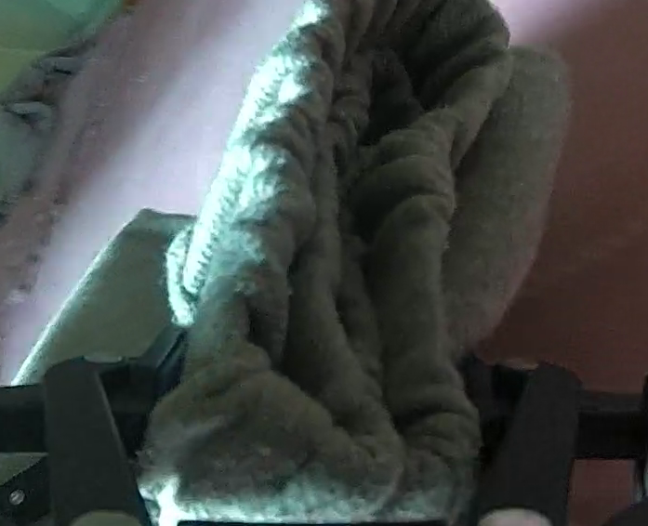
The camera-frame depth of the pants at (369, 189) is 12.0 cm.
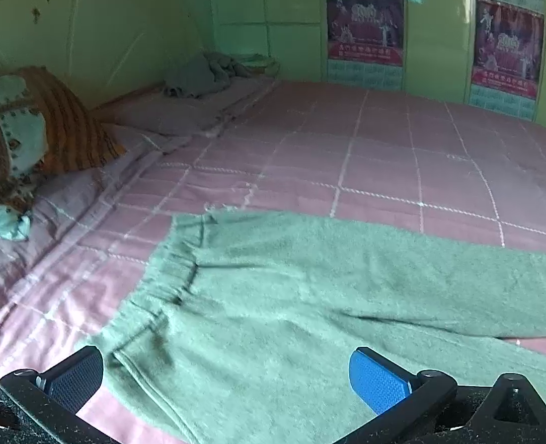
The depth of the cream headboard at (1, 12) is 64.0 cm.
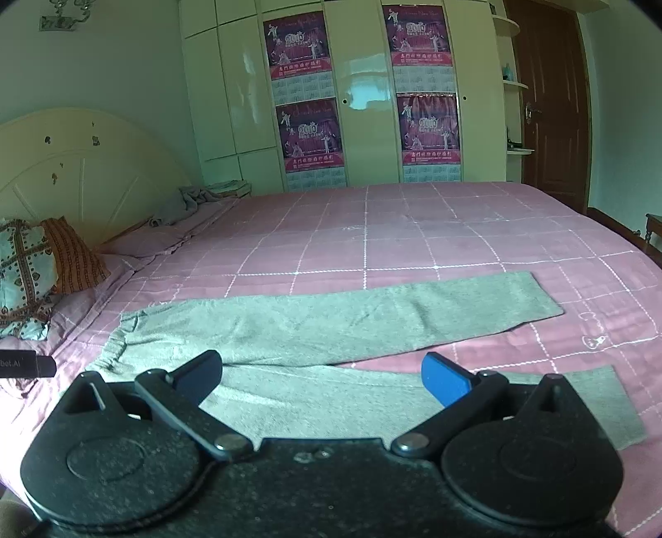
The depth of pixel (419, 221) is 90.4 cm.
